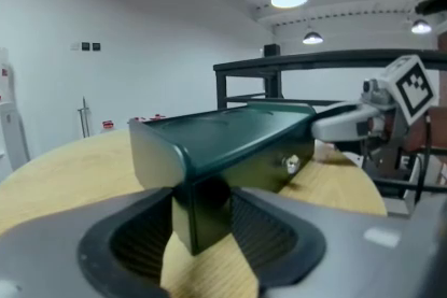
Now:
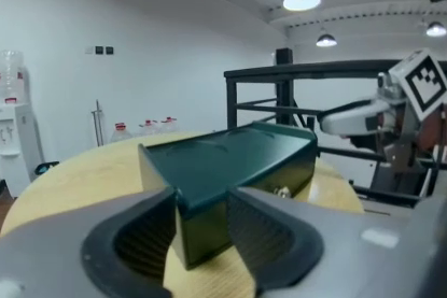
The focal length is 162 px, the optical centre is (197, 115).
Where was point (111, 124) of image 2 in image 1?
[98, 122]
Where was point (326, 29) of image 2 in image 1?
[313, 27]
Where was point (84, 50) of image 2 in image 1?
[70, 46]
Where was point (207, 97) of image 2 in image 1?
[195, 94]
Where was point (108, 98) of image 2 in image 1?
[95, 94]
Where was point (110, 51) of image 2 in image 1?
[97, 47]
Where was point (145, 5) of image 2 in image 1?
[133, 1]
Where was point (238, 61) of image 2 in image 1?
[226, 57]
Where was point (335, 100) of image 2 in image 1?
[324, 93]
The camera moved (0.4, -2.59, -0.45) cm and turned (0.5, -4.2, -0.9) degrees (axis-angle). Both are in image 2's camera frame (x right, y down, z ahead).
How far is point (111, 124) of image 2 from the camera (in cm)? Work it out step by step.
Match in image 1: (98, 122)
Lens distortion: too large to triangulate
Estimated depth ≈ 148.0 cm
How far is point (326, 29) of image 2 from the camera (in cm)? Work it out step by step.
Match in image 1: (313, 27)
Lens distortion: too large to triangulate
Estimated depth ≈ 274.8 cm
